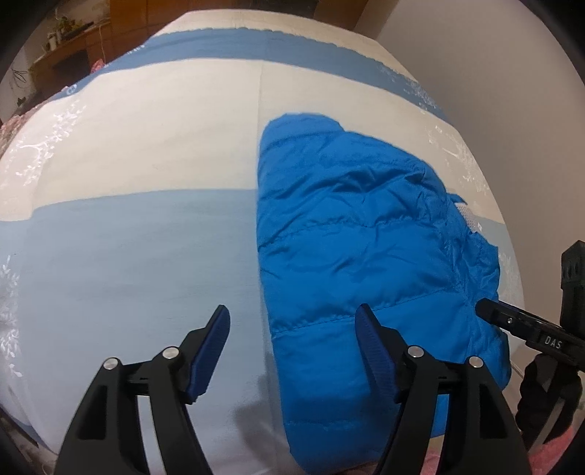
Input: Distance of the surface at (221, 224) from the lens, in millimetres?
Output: About 200 millimetres.
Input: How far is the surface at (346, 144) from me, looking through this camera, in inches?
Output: About 6.6 inches.
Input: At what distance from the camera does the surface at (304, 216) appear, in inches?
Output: About 5.9 inches.
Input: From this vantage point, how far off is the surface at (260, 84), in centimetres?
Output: About 29.3 centimetres.
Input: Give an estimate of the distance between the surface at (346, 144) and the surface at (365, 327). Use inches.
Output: About 5.6 inches.
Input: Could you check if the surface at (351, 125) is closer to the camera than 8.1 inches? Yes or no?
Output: No.
